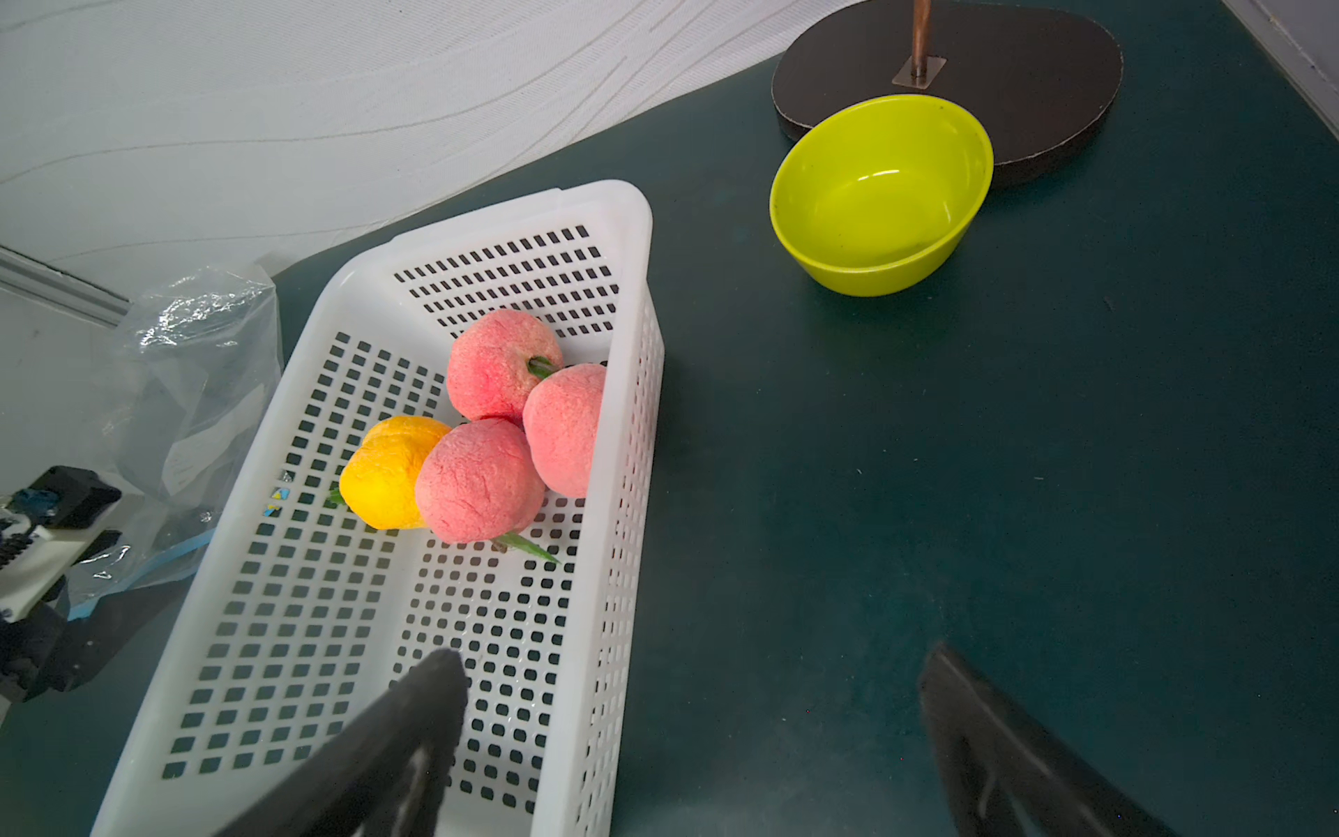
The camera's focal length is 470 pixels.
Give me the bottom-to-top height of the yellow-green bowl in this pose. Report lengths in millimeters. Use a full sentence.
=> The yellow-green bowl rises 48 mm from the tabletop.
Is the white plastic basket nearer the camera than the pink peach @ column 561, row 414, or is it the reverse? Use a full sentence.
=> Comparing the white plastic basket with the pink peach @ column 561, row 414, the nearer to the camera is the pink peach.
